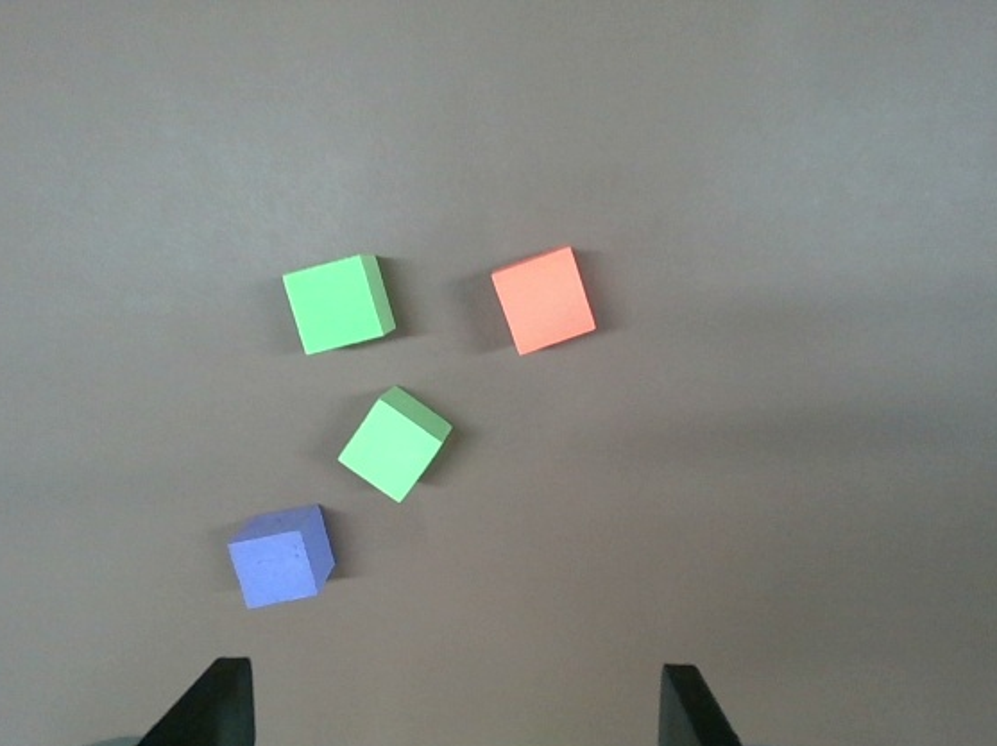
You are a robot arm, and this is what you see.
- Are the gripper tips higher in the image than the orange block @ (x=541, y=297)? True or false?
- False.
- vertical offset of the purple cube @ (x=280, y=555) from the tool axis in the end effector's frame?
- You'd move 6.9 centimetres down.
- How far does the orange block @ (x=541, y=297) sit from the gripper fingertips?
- Looks like 38.2 centimetres.
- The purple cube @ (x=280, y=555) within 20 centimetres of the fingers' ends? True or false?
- false
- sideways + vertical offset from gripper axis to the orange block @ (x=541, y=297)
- Move 3.9 centimetres right and 13.3 centimetres up.
